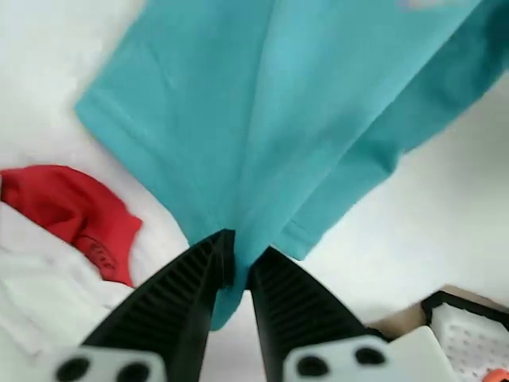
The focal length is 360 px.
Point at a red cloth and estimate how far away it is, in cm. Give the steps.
Location: (57, 196)
Opposite edges: (59, 236), (100, 183)
Size in pixels = √((100 - 59)² + (236 - 183)²) = 67 px
True size ≈ 3.6 cm
Distance = focal length · true size / size in pixels = 360 · 3.6 / 67 = 19.3 cm
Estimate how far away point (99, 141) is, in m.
0.198
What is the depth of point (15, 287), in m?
0.186
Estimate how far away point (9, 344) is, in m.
0.187
